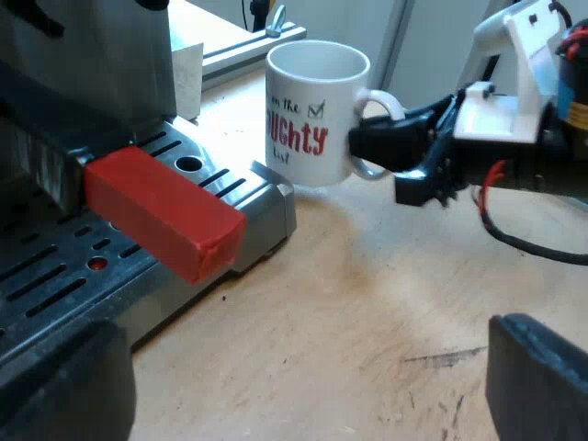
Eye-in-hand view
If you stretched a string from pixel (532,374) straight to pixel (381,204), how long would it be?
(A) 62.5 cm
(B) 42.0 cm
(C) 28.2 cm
B
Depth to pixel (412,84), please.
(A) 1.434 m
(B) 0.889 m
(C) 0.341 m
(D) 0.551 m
A
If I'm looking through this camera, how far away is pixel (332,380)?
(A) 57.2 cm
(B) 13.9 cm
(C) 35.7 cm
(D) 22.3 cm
C
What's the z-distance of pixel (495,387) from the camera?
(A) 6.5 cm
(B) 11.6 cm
B
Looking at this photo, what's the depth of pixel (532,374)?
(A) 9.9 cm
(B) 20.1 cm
A
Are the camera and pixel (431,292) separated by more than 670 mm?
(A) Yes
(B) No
B
